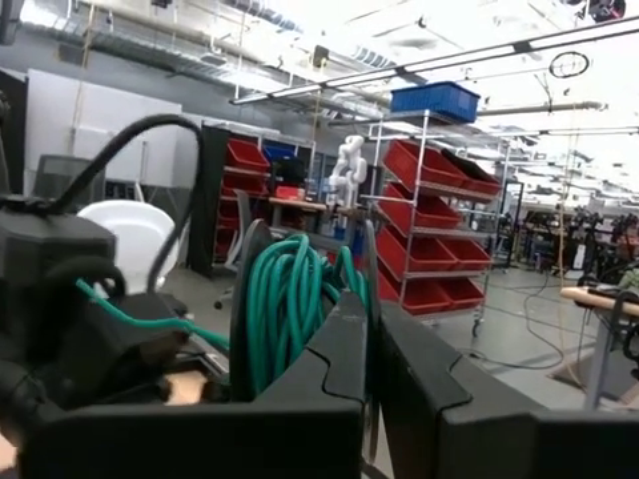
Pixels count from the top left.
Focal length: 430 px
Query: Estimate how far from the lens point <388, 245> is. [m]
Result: approx. 3.254m
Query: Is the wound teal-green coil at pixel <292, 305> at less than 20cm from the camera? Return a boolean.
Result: true
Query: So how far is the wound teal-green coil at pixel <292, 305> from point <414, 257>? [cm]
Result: approx. 318.2cm
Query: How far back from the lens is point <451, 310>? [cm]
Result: approx. 346.8cm
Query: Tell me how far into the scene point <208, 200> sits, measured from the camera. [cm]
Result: approx. 448.6cm
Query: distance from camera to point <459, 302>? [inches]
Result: approx. 138.0in
